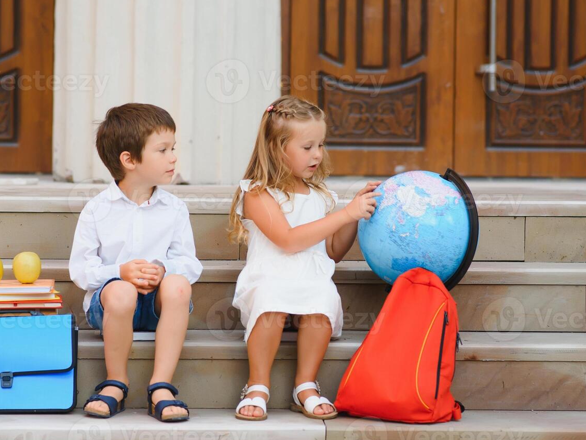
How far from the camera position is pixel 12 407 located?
570 centimetres

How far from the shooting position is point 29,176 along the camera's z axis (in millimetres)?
10237

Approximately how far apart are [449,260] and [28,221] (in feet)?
7.13

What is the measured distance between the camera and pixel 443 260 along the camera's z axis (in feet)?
19.0

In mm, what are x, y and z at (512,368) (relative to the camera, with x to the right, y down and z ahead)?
(820, 554, 6169)

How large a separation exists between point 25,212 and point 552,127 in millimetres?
4651

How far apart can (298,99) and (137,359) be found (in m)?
1.15

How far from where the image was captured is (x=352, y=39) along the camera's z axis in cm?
1041

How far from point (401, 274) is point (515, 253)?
4.82 ft

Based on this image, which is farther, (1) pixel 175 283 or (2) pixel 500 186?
(2) pixel 500 186

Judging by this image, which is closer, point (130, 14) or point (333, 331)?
point (333, 331)

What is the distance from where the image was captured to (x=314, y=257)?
20.4 feet

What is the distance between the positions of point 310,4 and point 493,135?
1471 mm

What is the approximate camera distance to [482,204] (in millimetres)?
7215

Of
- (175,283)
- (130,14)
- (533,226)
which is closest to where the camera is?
(175,283)

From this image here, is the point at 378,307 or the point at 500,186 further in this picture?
the point at 500,186

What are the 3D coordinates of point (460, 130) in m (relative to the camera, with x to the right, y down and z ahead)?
(1.07, -0.58, 10.57)

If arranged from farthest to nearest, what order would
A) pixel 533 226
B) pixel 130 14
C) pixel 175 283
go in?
pixel 130 14 > pixel 533 226 > pixel 175 283

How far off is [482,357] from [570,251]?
4.13 feet

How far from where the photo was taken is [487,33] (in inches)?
414

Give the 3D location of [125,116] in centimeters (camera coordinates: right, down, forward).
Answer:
(-64, -40, 624)

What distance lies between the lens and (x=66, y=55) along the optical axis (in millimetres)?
9562

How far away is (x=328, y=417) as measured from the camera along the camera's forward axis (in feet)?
18.6
